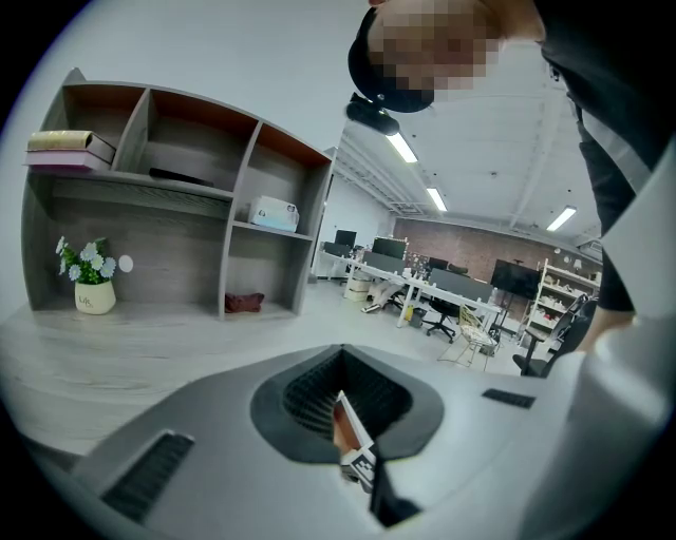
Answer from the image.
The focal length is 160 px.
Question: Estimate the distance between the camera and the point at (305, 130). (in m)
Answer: 0.33

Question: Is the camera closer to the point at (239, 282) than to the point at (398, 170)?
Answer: yep

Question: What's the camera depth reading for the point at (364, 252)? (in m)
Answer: 1.85

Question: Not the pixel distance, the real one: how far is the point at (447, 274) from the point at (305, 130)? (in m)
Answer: 1.44

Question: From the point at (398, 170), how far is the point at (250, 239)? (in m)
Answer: 2.31

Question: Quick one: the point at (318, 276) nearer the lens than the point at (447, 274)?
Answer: nope

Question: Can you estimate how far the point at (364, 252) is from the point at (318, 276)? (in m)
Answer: 1.01

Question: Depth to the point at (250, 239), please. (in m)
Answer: 0.34

